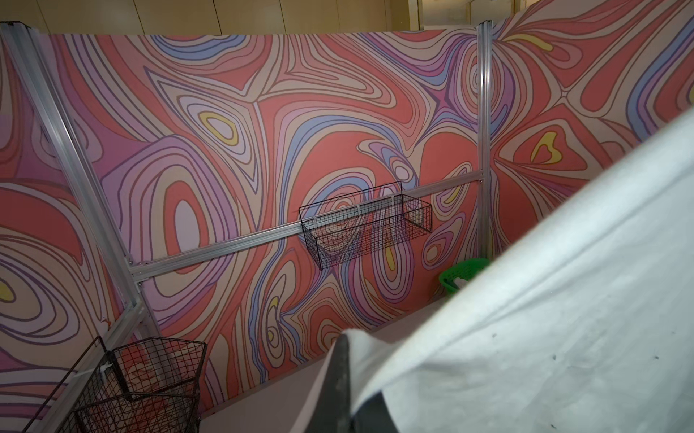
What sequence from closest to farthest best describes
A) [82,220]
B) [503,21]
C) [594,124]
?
[82,220]
[594,124]
[503,21]

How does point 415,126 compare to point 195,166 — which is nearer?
point 195,166

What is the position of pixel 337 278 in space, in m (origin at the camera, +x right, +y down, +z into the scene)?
(-0.039, 0.215, 0.859)

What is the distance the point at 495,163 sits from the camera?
0.978 meters

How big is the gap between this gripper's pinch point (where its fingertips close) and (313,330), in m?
0.839

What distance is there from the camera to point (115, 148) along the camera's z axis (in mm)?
556

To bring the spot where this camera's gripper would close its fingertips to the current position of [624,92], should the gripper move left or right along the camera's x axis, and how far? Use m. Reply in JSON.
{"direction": "right", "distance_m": 0.662}

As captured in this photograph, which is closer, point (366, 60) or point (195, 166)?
point (195, 166)

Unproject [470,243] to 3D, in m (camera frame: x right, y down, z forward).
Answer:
(0.547, 0.126, 1.082)

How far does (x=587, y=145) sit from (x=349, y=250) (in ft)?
2.451

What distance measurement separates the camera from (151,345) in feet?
2.078

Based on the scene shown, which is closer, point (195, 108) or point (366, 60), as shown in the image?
point (195, 108)

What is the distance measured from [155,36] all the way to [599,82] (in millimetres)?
1091

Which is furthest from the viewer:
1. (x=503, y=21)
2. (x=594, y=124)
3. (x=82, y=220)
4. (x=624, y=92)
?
(x=503, y=21)

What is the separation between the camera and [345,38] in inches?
28.78

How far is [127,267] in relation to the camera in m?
0.580

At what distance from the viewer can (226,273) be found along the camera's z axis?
2.319ft

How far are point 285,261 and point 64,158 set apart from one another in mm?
536

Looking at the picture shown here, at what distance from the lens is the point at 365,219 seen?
86.3cm

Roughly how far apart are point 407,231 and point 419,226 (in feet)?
0.178

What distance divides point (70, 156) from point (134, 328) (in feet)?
1.220

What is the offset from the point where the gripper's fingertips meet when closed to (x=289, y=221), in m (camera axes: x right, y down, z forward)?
(-0.181, -0.026, 0.661)

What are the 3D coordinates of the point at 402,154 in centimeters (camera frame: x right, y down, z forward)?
(19.7, -19.6, 87.6)

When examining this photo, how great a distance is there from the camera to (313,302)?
837 mm

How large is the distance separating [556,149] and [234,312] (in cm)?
109.5

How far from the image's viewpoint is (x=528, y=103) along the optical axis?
0.807 metres

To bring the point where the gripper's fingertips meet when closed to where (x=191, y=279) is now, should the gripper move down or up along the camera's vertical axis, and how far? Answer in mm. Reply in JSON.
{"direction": "down", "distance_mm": 122}
